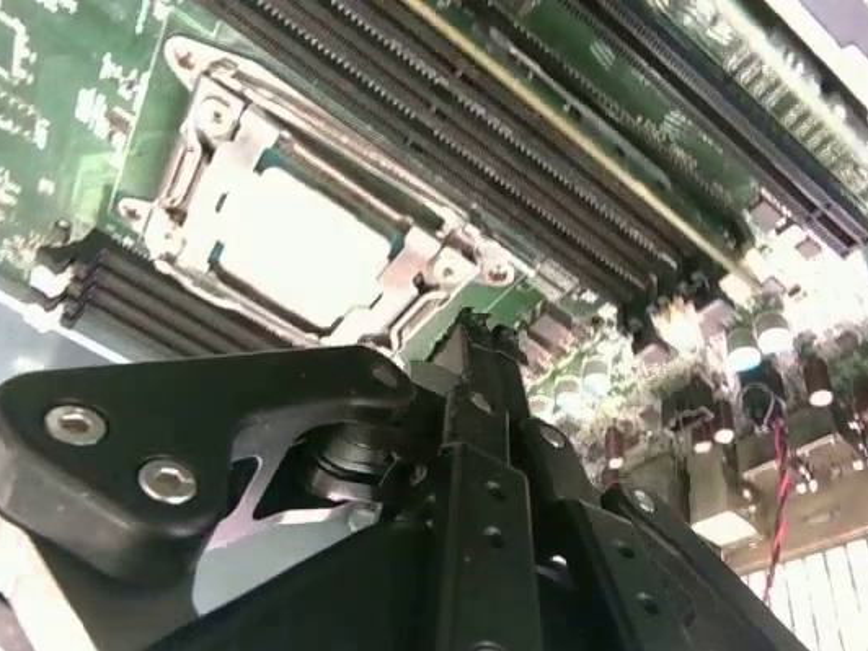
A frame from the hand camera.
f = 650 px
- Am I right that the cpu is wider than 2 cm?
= yes
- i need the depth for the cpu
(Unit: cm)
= 17.9
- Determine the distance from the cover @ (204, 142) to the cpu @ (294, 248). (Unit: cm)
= 3.5
